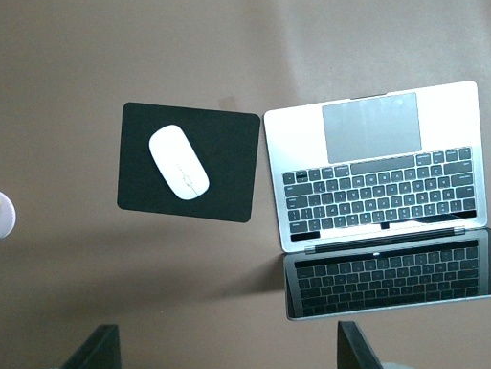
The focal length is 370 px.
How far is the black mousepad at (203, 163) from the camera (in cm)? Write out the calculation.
Physical span ≈ 20.5 cm
Opposite edges: (120, 155), (255, 169)
Span in the image = √((255 - 120)² + (169 - 155)²) = 136 px
Depth = focal length · physical span / span in the image = 370 · 20.5 / 136 = 55.8 cm
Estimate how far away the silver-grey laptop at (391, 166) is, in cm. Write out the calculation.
Physical span ≈ 30.1 cm
Opposite edges: (273, 184), (482, 154)
Span in the image = √((482 - 273)² + (184 - 154)²) = 211 px
Depth = focal length · physical span / span in the image = 370 · 30.1 / 211 = 52.8 cm
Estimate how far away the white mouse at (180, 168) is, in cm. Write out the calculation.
Physical span ≈ 11.0 cm
Opposite edges: (159, 130), (196, 197)
Span in the image = √((196 - 159)² + (197 - 130)²) = 77 px
Depth = focal length · physical span / span in the image = 370 · 11.0 / 77 = 52.9 cm
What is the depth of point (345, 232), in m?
0.548
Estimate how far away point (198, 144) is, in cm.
54.9
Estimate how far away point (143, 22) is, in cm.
53.7
